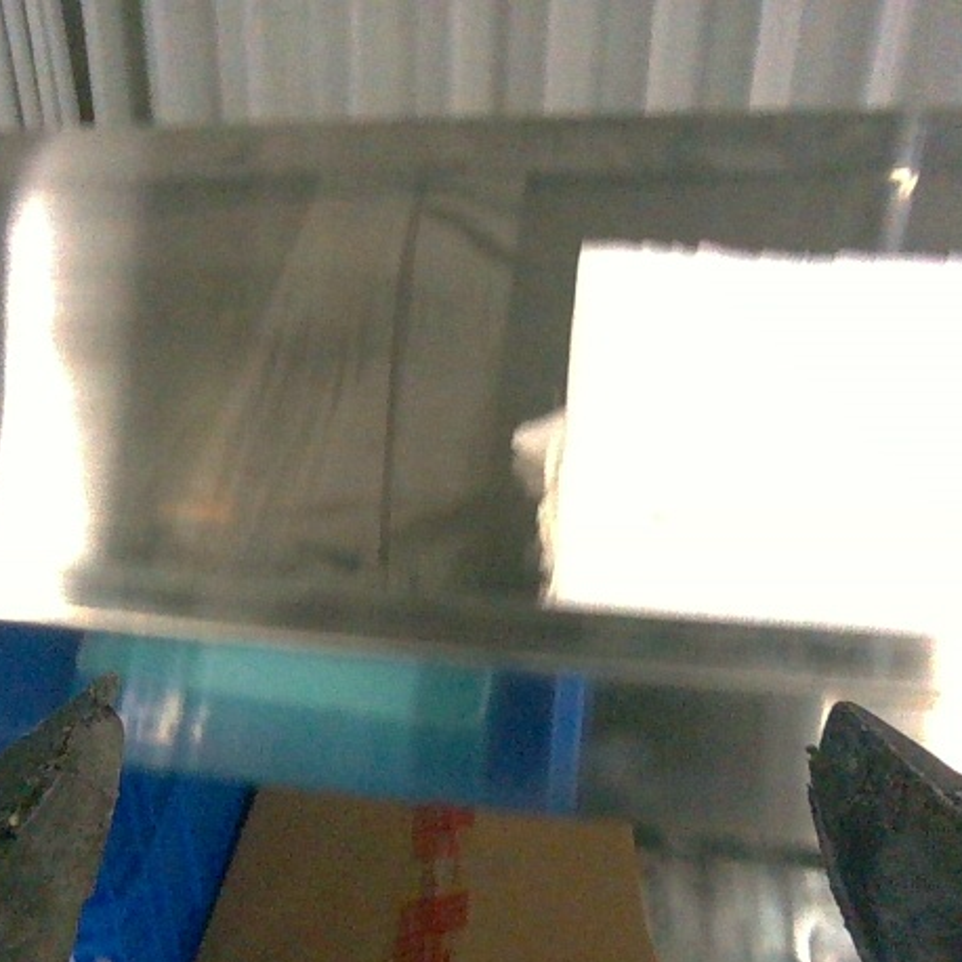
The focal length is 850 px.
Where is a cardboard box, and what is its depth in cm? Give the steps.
Position in the image: (358, 902)
Edges: (221, 898), (639, 898)
Size in the image = 639 - 221 = 418 px
Real size ≈ 36.3 cm
Distance from the camera = focal length * real size / size in the image = 850 * 36.3 / 418 = 73.8 cm
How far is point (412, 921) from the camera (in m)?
0.710
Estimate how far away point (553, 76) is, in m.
1.262
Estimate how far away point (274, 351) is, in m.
0.391
